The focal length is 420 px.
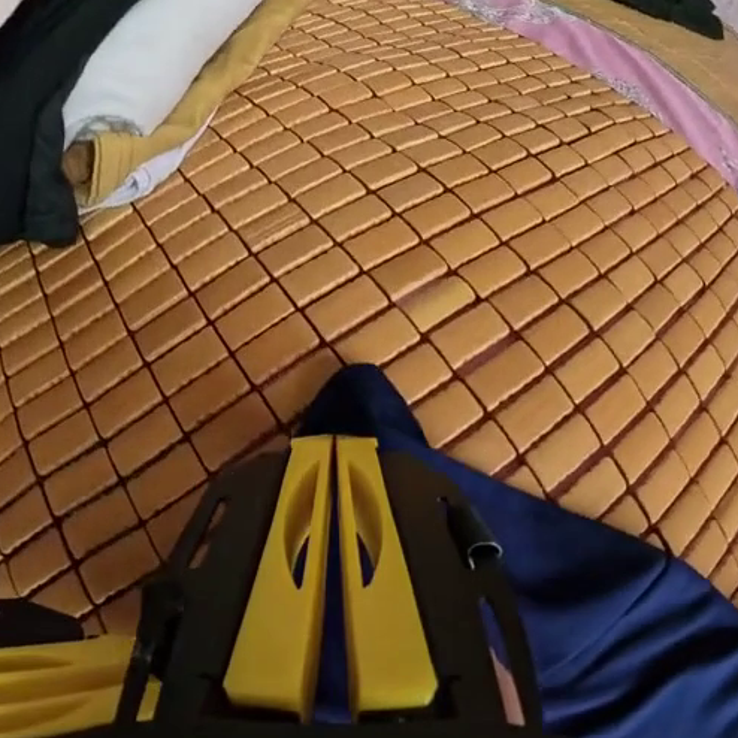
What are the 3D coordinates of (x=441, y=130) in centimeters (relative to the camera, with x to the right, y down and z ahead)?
(5.4, -17.2, 28.0)

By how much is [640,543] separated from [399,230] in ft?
0.664

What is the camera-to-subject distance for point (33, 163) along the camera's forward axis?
172 millimetres

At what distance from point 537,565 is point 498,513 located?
29 mm

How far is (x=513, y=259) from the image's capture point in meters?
0.231

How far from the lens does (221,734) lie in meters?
0.038

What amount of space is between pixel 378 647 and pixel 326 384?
5.58 inches

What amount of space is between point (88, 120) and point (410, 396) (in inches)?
9.31

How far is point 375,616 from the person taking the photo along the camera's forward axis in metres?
0.063

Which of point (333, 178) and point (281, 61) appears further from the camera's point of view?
point (281, 61)

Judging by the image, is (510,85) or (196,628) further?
(510,85)

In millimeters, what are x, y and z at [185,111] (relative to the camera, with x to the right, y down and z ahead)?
(-119, -182, 245)

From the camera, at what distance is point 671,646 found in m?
0.145

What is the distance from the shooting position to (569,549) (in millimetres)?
163

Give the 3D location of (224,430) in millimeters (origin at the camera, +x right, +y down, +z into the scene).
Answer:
(-66, 27, 184)

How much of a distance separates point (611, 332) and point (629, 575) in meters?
0.128

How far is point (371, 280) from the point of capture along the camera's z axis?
220 mm

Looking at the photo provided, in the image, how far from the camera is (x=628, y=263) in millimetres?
239

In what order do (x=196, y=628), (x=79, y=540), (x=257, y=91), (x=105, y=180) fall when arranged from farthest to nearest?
(x=257, y=91)
(x=105, y=180)
(x=79, y=540)
(x=196, y=628)

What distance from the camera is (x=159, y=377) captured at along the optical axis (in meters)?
0.194

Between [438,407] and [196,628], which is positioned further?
[438,407]

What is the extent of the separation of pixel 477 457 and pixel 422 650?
13.3 centimetres

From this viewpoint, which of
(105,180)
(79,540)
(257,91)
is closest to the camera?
(79,540)
